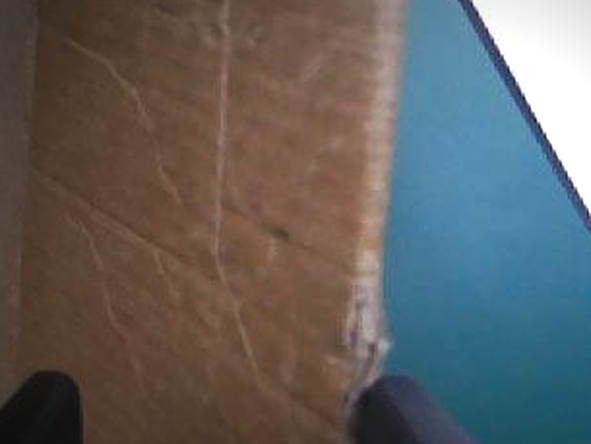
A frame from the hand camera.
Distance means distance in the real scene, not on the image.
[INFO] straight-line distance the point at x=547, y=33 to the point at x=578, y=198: 0.043 meters
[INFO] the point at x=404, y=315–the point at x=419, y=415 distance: 0.142 meters
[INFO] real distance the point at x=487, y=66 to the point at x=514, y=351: 0.073 meters
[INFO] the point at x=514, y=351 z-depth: 0.253 meters
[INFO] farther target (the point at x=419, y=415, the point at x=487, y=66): the point at x=487, y=66
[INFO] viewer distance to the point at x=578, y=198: 0.252 meters
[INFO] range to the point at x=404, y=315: 0.249 meters
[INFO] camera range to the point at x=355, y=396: 0.121 meters
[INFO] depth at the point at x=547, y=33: 0.244 meters
